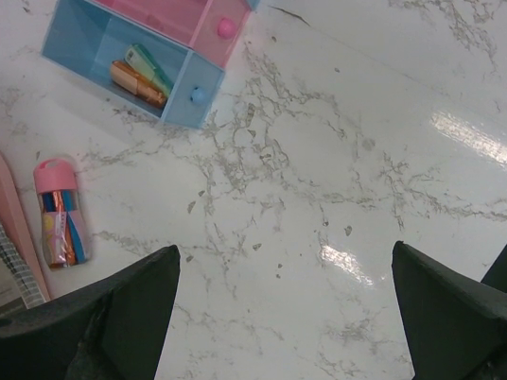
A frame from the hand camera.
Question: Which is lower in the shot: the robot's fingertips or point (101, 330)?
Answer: Point (101, 330)

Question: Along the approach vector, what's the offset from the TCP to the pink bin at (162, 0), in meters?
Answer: Roughly 0.375 m

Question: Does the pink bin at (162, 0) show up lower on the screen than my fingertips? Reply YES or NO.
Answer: NO

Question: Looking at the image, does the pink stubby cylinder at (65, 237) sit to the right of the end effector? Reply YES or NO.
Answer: NO

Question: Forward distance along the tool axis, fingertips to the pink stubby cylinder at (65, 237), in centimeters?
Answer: Roughly 16.7 cm

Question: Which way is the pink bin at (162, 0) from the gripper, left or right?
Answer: Left

